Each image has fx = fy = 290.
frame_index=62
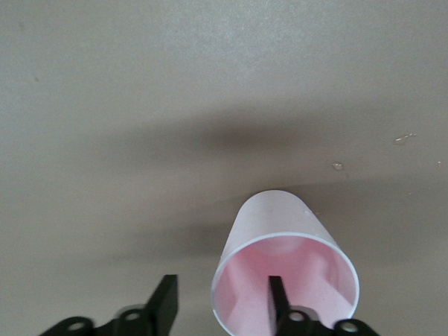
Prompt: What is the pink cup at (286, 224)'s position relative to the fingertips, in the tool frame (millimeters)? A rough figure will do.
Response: 34 mm right; 43 mm up; 16 mm back

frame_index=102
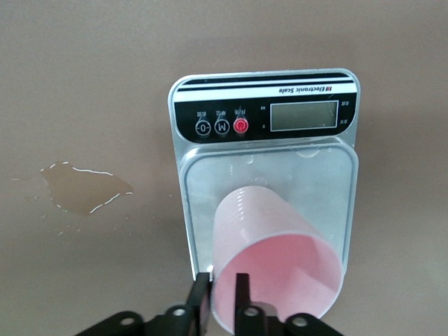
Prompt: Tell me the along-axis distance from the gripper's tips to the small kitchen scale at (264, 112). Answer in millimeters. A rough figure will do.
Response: ~69 mm

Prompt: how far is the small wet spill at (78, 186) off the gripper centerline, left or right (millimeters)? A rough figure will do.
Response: 133 mm left

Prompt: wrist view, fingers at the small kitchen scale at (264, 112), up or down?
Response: up

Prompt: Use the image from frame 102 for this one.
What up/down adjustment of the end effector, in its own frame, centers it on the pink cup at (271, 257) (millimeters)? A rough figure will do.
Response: 4 mm up

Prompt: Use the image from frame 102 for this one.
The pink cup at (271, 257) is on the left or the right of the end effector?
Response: right

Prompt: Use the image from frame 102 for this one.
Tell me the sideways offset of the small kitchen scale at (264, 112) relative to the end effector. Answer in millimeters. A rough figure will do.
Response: 29 mm right

